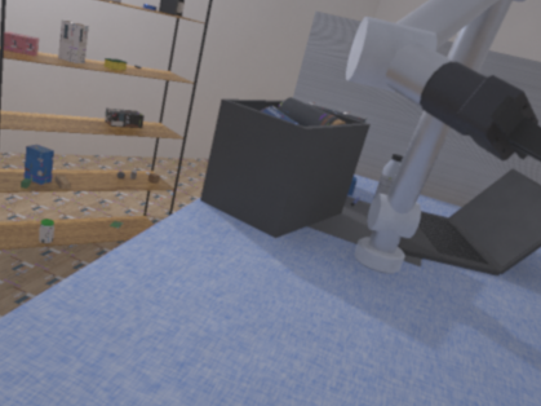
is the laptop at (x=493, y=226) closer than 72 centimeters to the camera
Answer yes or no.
No.
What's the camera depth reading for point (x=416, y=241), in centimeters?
113.5
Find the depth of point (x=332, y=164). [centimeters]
107.0
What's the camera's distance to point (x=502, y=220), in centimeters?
120.7
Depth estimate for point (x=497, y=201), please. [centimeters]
128.0
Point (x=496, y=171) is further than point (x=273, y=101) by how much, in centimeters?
45.7
